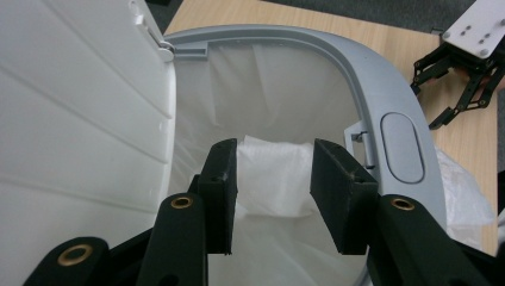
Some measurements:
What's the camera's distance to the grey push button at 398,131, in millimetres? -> Around 145 millimetres
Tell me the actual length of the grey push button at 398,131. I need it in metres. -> Around 0.040 metres
